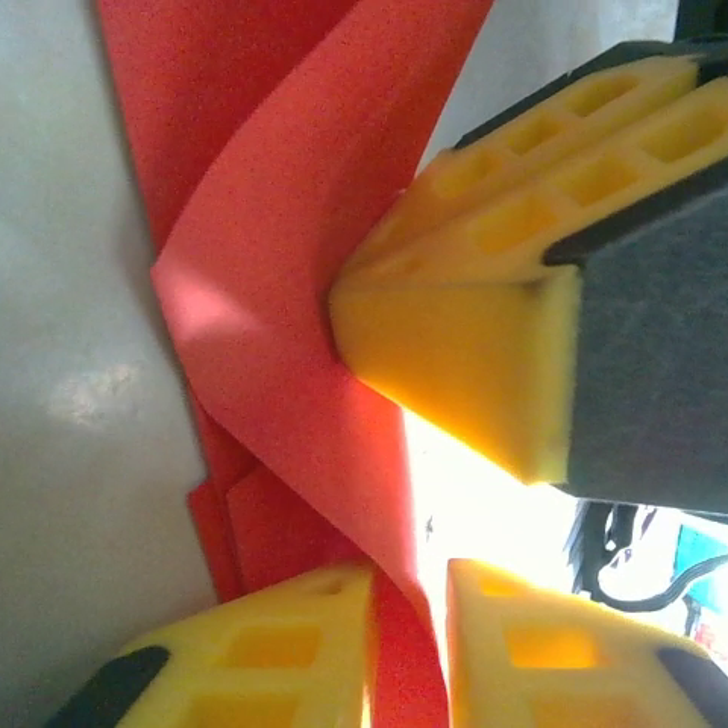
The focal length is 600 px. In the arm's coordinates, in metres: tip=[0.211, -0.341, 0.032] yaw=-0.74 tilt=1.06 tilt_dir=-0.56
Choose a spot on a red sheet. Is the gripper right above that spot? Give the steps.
Red sheet: at (281, 120)
Where the gripper would land: (408, 585)
Offset right in the image ≈ -0.007 m
Offset up in the image ≈ 0.068 m
Image right, in the arm's axes = (cos(yaw), sin(yaw)) = (cos(-0.74), sin(-0.74)) = (0.738, -0.674)
Image up, in the arm's axes = (-sin(yaw), cos(yaw)) = (0.674, 0.738)
Move = offset right × image right + offset up × image up = -0.007 × (0.738, -0.674) + 0.068 × (0.674, 0.738) = (0.041, 0.055) m
Target = tip + move = (0.211, -0.341) + (0.041, 0.055) = (0.252, -0.286) m
Length of the move = √(0.041² + 0.055²) = 0.069 m
Lined up (within 0.02 m)? 0.069 ≥ 0.02, so no
